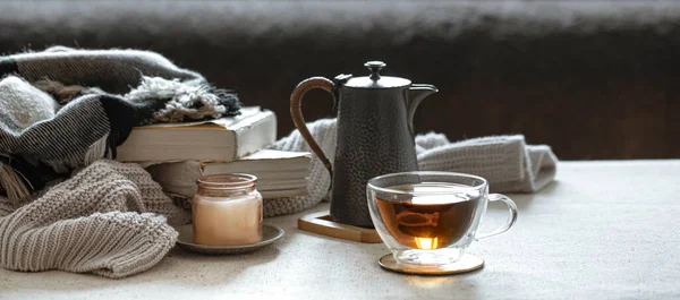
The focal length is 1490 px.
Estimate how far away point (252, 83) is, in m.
2.107
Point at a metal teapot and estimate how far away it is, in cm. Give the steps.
Pixel: (364, 134)
Endpoints: (347, 223), (379, 61)
Size in pixels = √((379 - 347)² + (223 - 61)²) = 165 px
Actual size ≈ 16.7 cm
Depth = focal length · actual size / size in pixels = 1490 · 16.7 / 165 = 150.8 cm
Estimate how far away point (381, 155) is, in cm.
150.2
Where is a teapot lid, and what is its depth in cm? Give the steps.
Pixel: (376, 78)
Endpoints: (347, 80), (410, 82)
Size in pixels = √((410 - 347)² + (82 - 80)²) = 63 px
Actual size ≈ 6.4 cm
Depth = focal length · actual size / size in pixels = 1490 · 6.4 / 63 = 151.4 cm
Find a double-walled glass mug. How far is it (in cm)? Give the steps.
Pixel: (431, 214)
Endpoints: (371, 214), (516, 215)
Size in pixels = √((516 - 371)² + (215 - 214)²) = 145 px
Actual size ≈ 13.3 cm
Depth = focal length · actual size / size in pixels = 1490 · 13.3 / 145 = 136.7 cm
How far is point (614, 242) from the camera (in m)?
1.473
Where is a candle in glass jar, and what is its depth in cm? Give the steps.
Pixel: (227, 212)
Endpoints: (196, 194), (261, 232)
Size in pixels = √((261 - 196)² + (232 - 194)²) = 75 px
Actual size ≈ 7.2 cm
Depth = focal length · actual size / size in pixels = 1490 · 7.2 / 75 = 143.0 cm
